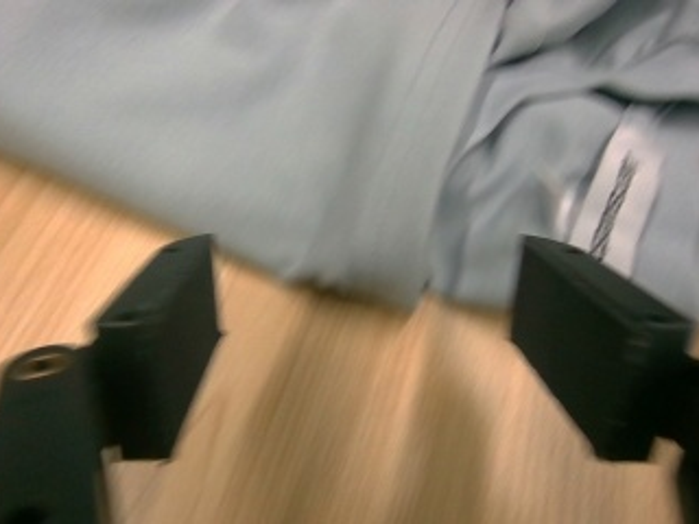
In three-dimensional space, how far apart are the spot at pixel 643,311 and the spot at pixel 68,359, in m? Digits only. 0.09
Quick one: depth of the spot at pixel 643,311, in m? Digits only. 0.07
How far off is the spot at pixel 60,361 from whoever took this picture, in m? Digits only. 0.07
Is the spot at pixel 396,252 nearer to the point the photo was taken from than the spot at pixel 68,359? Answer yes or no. no
